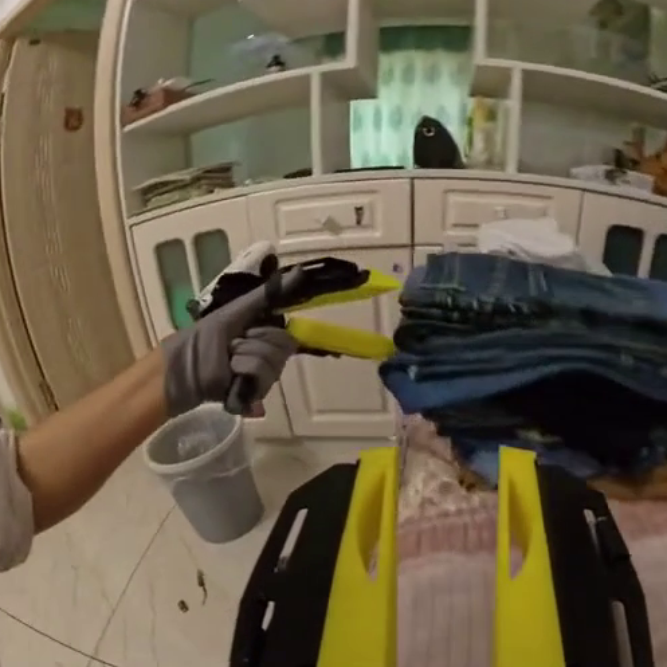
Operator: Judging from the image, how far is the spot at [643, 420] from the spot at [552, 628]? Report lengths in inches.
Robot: 19.3 inches
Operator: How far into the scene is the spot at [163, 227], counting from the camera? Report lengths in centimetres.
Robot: 144.3 centimetres
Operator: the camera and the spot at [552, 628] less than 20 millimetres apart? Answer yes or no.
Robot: no
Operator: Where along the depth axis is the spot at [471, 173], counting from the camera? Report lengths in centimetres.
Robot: 109.4 centimetres
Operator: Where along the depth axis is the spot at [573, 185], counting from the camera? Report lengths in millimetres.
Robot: 1002 millimetres
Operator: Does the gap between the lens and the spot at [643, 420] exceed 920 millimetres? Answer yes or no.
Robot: no
